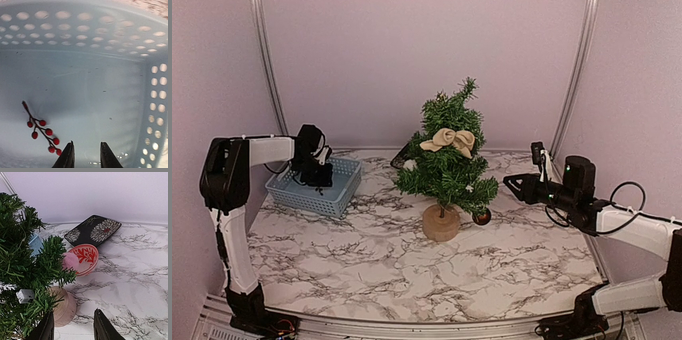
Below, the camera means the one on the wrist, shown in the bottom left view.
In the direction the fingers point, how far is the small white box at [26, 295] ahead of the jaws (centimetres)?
5.7 centimetres
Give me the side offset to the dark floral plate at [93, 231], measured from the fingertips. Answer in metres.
0.089 metres to the right
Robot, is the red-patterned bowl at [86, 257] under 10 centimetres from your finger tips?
no
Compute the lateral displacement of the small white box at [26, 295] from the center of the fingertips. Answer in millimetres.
68 millimetres to the left
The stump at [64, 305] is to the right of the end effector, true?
no
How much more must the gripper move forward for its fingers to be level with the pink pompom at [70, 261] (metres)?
0.184 metres
